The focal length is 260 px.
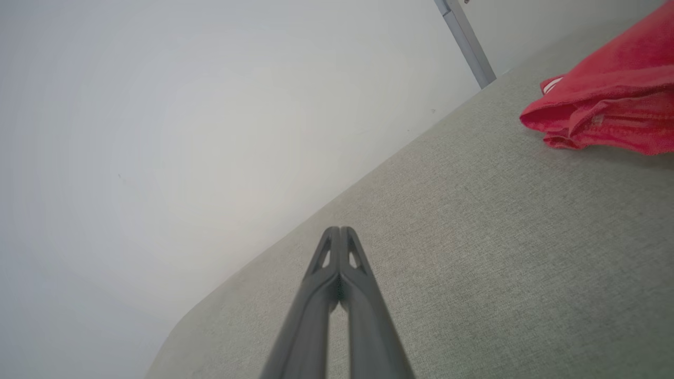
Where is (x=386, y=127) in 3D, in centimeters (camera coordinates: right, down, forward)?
(11.1, -18.3, 59.0)

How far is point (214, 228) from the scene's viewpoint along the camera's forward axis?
24.70 inches

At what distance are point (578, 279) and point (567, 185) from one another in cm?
8.0

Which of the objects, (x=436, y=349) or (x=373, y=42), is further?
(x=373, y=42)

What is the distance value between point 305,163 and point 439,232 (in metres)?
0.421

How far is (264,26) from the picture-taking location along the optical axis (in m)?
0.489

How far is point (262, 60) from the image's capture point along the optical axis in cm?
51.6

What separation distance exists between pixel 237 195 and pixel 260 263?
20.5cm

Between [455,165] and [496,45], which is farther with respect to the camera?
[496,45]

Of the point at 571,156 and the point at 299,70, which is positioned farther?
the point at 299,70

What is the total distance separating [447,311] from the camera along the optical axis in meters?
0.190

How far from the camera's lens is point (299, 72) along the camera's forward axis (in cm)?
53.1

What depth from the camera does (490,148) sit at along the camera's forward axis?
28.0cm

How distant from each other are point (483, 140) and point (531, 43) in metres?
0.462

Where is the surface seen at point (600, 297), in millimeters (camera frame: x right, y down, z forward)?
(146, 50, 138)

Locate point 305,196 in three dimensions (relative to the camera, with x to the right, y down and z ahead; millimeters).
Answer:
(-77, -30, 631)

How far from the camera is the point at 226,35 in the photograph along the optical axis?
1.592 ft

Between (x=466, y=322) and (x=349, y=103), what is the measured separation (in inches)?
19.38

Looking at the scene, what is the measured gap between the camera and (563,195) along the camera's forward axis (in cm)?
19.0

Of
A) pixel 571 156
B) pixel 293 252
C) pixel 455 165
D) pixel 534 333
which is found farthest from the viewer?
pixel 293 252

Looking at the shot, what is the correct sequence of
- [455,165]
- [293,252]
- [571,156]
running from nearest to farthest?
[571,156] → [455,165] → [293,252]

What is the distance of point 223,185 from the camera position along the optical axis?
0.595m

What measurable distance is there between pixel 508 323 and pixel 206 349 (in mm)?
406
